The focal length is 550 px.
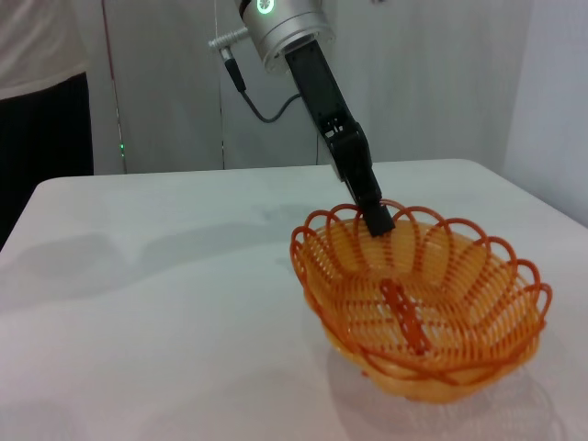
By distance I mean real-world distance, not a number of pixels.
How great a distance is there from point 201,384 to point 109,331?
0.319 feet

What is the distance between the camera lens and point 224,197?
2.255 feet

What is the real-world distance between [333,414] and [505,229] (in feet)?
1.228

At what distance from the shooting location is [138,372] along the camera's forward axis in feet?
1.287

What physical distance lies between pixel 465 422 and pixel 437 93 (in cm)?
93.8

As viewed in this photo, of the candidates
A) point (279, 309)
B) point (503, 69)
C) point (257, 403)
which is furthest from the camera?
point (503, 69)

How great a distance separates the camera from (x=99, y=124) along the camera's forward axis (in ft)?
7.145

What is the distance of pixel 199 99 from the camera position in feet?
6.851

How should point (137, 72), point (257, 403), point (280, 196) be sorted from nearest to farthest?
point (257, 403) < point (280, 196) < point (137, 72)

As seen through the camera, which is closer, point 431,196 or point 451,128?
point 431,196

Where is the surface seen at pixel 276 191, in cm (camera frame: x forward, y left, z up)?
(71.9, 3.1, 4.0)

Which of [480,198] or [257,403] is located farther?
[480,198]

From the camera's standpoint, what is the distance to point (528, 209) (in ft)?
2.313

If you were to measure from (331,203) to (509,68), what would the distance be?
0.462 meters

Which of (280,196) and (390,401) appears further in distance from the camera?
(280,196)

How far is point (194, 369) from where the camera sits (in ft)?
1.307

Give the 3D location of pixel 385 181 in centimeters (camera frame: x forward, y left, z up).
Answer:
(77.3, -11.8, 5.7)

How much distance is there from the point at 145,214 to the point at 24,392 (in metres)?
0.290

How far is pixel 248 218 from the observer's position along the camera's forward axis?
637mm

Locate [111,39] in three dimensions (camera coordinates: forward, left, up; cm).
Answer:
(200.8, 67.5, 65.5)

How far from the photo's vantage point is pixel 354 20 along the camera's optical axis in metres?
1.683

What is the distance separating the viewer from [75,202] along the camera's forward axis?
25.70 inches

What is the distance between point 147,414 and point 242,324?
113mm
